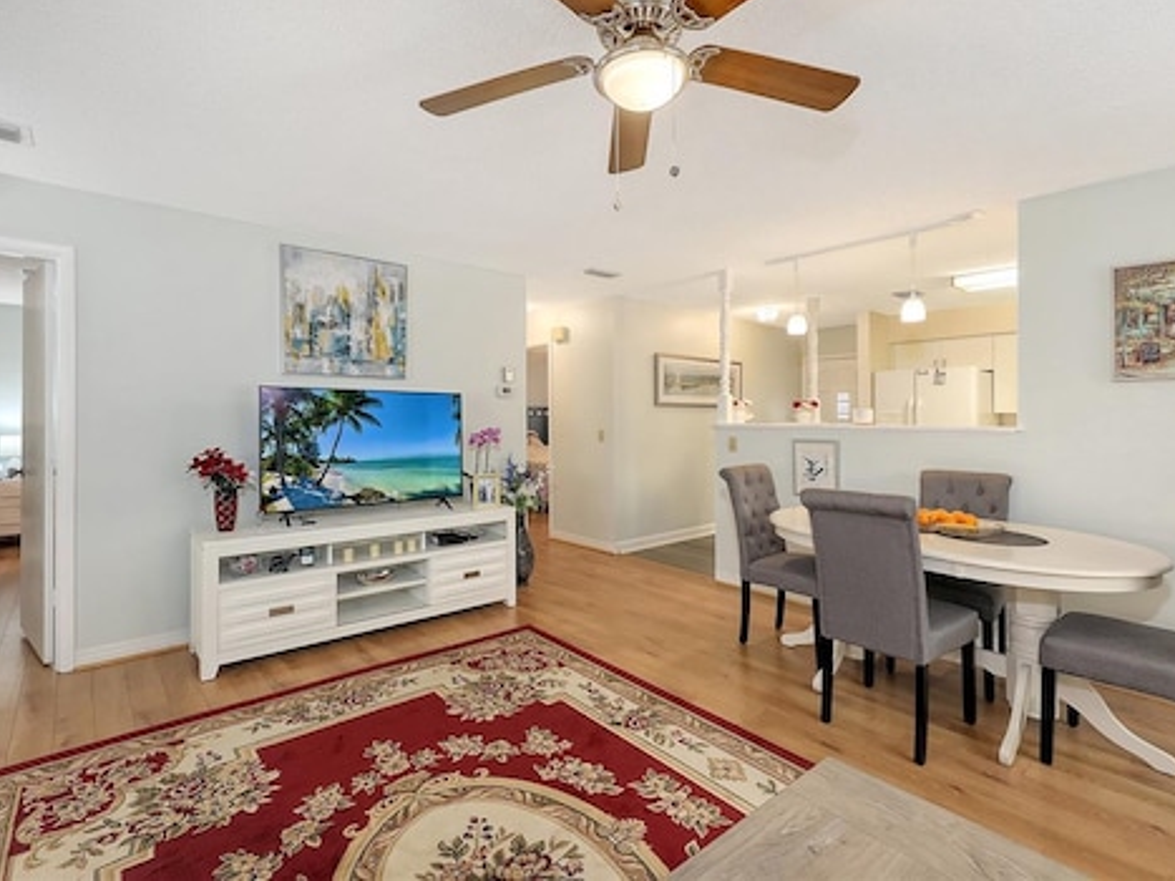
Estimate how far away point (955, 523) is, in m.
2.604
